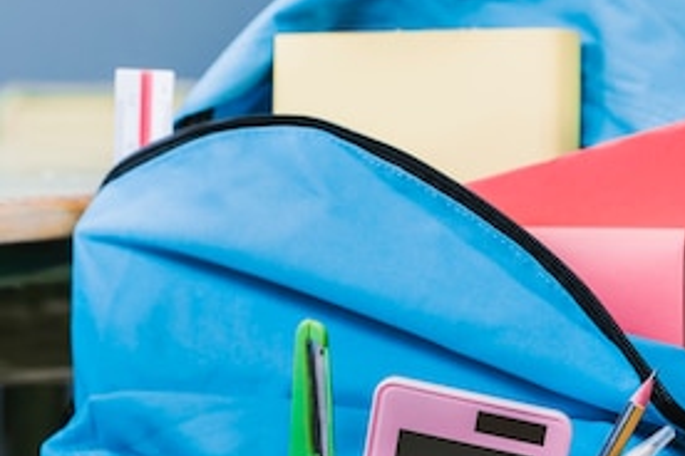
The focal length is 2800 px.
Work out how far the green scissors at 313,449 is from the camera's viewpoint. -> about 111.9 cm
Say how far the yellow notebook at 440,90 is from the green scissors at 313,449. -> about 26.0 cm
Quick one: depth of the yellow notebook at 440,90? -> about 131.6 cm
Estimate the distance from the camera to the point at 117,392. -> about 118.3 cm
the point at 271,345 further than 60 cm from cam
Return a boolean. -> true
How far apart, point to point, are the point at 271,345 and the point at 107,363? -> about 7.9 cm
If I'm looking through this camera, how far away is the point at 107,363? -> about 118.7 cm
